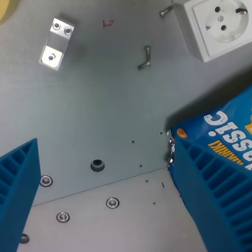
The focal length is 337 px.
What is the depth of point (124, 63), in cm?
37.7
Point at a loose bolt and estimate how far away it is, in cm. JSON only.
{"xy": [148, 54], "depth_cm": 37.3}
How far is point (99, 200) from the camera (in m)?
0.451
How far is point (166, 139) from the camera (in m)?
0.419
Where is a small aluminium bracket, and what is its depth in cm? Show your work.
Location: (57, 43)
Opposite edges: (48, 67), (65, 20)
Span in pixels = √((65 − 48)² + (67 − 20)²) = 50 px
True span ≈ 5.2 cm
Depth = focal length × true span / span in pixels = 337 × 5.2 / 50 = 35.0 cm
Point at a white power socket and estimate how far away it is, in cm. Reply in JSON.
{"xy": [218, 18], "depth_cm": 33.3}
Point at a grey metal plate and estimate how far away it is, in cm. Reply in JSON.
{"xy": [90, 112], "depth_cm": 40.1}
